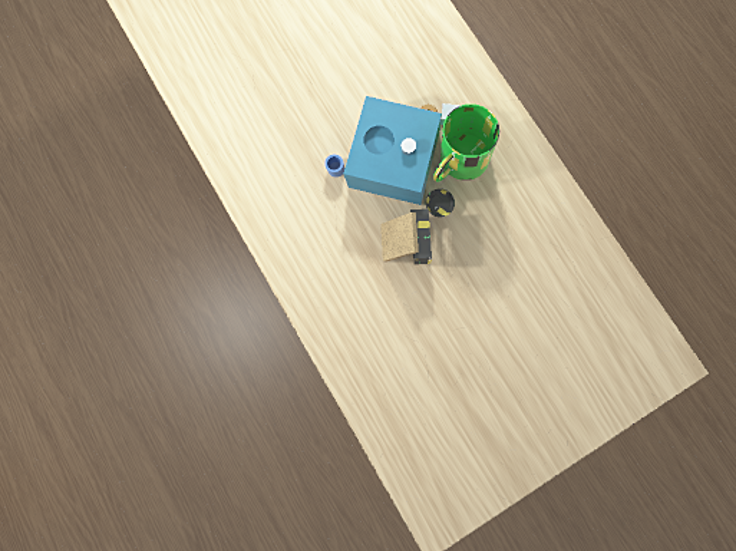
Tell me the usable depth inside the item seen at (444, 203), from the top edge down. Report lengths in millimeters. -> 11 mm.
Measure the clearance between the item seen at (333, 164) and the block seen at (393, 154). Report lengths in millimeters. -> 15 mm.
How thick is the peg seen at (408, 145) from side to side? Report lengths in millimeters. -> 26 mm.
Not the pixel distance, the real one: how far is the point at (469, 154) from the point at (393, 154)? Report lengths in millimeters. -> 162 mm.
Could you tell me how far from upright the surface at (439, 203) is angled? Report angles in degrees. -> 88°.
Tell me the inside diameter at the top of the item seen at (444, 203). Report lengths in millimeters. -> 51 mm.
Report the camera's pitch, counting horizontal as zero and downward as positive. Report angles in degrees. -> 80°.
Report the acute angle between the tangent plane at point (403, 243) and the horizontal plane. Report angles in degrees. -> 49°.
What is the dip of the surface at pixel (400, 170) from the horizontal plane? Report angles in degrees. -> 0°.
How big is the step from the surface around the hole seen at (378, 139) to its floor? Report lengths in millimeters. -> 12 mm.
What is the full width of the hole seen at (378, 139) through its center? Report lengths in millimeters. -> 55 mm.
